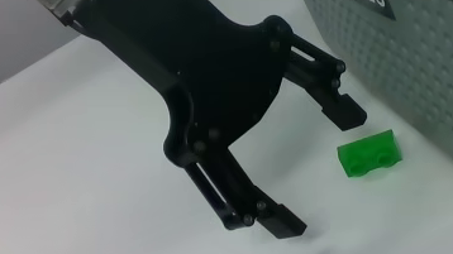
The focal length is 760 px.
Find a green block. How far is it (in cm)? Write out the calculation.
Pixel: (378, 152)
Opposite edges: (342, 164), (397, 146)
Size in the image = sqrt((397 - 342)**2 + (164 - 146)**2) = 58 px
Actual size ~ 3.1 cm
Depth = focal length * actual size / size in the image = 760 * 3.1 / 58 = 40.6 cm
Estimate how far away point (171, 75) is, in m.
0.31
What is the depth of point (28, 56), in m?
0.80
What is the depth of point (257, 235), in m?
0.41
